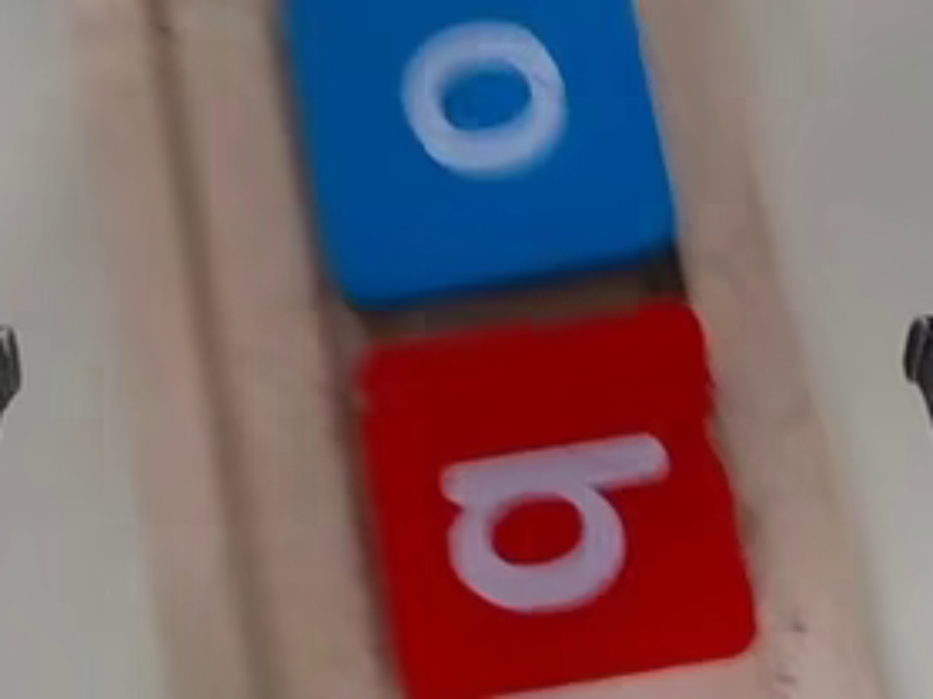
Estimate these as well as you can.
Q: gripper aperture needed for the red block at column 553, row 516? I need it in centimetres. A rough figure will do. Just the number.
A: 3
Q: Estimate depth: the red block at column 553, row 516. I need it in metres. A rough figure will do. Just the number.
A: 0.11
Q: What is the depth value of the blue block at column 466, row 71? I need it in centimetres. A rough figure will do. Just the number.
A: 11
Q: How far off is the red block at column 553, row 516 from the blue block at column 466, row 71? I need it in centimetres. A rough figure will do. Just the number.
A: 4
